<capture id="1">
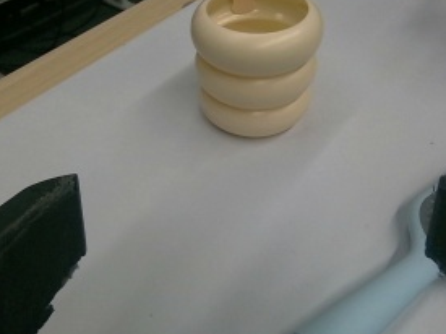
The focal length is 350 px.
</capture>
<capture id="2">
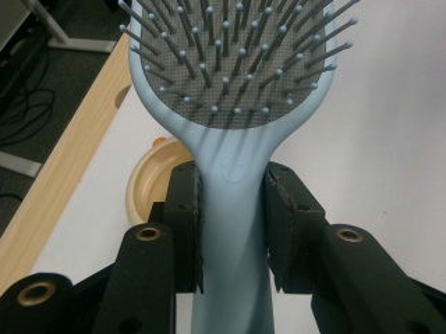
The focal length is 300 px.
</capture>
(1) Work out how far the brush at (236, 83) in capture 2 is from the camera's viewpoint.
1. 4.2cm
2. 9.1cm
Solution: 2
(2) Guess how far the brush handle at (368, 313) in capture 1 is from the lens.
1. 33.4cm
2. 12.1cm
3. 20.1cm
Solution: 3
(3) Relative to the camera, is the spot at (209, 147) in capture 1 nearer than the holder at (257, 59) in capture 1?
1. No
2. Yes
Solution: 1
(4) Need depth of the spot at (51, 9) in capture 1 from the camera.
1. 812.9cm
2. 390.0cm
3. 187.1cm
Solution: 3
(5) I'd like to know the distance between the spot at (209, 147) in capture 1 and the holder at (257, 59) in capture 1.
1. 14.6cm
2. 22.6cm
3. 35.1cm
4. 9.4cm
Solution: 4
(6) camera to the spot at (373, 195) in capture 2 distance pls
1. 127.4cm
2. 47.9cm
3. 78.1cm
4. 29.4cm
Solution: 4
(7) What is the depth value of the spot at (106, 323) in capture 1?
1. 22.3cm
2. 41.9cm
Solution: 1
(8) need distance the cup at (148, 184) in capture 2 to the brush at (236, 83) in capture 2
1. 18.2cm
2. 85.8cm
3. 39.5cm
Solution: 1
